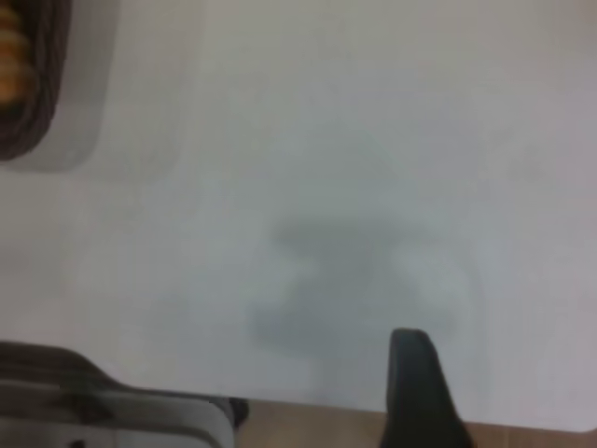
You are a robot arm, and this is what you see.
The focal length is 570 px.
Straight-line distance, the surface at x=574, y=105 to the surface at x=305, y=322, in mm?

284

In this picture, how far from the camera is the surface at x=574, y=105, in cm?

47.2

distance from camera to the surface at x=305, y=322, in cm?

45.3

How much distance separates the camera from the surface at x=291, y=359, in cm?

45.2

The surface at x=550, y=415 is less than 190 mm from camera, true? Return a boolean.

false

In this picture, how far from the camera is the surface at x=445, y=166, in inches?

18.2

